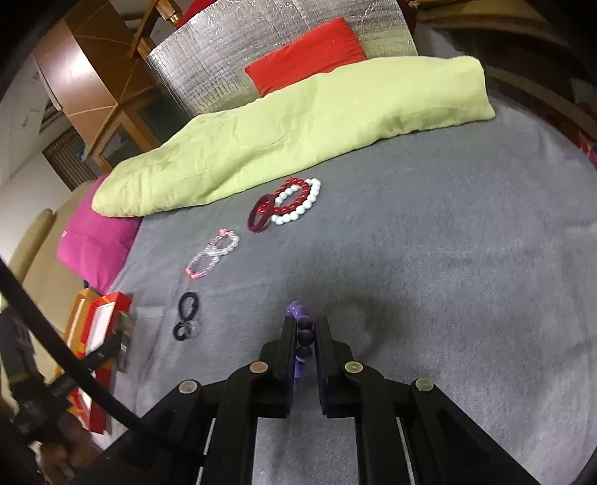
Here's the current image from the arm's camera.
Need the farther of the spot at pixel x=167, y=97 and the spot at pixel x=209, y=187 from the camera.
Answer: the spot at pixel x=167, y=97
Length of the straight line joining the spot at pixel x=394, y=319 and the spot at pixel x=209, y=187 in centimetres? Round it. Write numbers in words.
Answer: thirty-six centimetres
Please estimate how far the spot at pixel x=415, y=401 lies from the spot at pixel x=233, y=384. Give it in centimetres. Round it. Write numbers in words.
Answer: six centimetres
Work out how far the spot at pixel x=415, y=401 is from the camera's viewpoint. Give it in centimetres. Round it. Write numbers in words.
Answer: six centimetres
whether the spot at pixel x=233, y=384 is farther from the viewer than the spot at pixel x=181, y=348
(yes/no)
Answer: no
